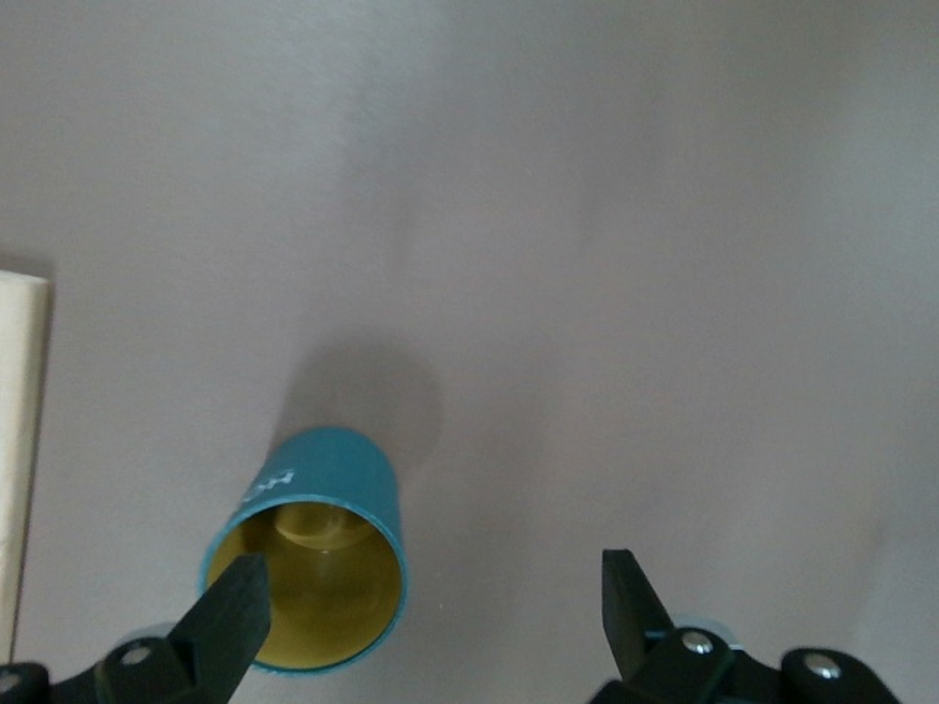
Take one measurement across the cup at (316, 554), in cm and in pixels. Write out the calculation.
Physical size: about 7.9 cm
Endpoints: (241, 504), (401, 610)
Size in pixels = sqrt((401 - 241)^2 + (610 - 504)^2) = 192 px
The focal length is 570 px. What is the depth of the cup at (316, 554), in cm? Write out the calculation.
Depth = focal length * physical size / size in pixels = 570 * 7.9 / 192 = 23.5 cm
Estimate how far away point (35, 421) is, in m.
0.28
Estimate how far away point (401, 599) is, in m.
0.23
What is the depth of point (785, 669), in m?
0.10
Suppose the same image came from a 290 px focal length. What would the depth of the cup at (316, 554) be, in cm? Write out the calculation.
Depth = focal length * physical size / size in pixels = 290 * 7.9 / 192 = 11.9 cm
